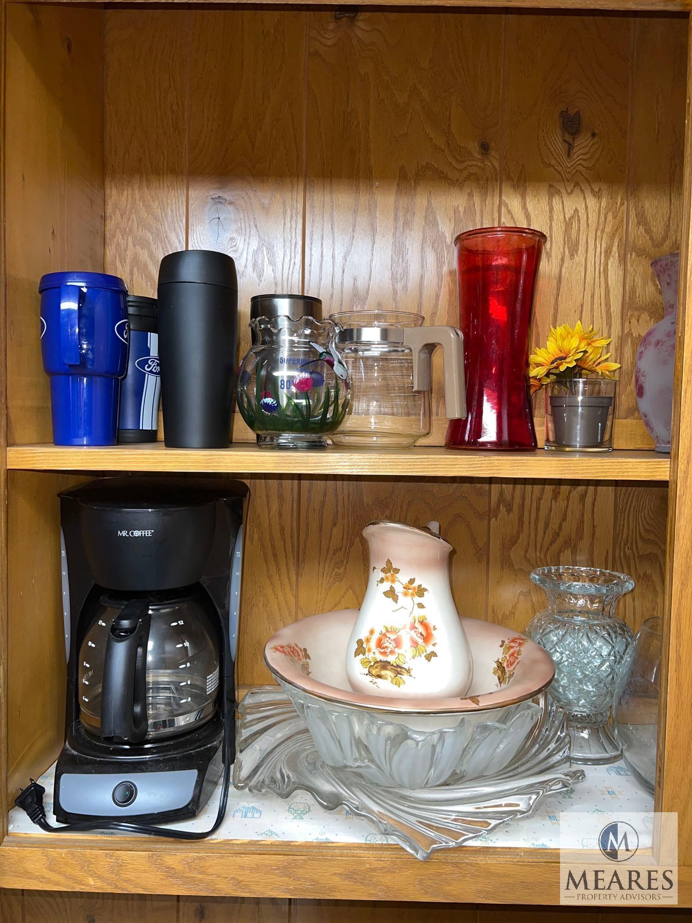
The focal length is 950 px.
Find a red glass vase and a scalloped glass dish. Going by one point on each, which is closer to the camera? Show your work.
Red glass vase: at (496, 337), depth ≈ 103.0 cm
Scalloped glass dish: at (399, 808), depth ≈ 87.1 cm
Depths: 87.1 < 103.0
Closer: scalloped glass dish
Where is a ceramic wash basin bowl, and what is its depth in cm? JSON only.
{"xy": [411, 720], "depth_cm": 87.5}
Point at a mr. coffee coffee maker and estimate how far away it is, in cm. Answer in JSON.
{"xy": [147, 652], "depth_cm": 96.3}
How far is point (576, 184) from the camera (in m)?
1.135
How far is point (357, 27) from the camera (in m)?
1.130
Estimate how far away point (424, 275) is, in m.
1.145
